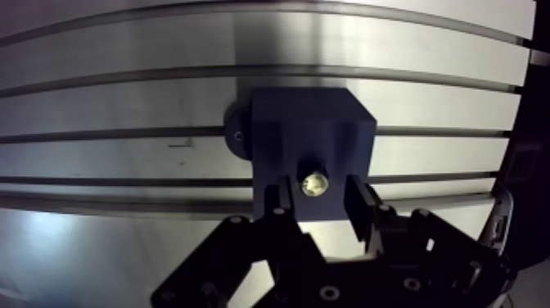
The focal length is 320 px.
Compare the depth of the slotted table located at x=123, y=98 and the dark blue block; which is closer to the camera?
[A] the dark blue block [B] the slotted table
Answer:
[A]
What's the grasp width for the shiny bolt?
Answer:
0.016 metres.
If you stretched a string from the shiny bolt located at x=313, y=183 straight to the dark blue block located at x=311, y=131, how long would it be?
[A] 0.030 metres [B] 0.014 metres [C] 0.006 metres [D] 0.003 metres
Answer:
[A]
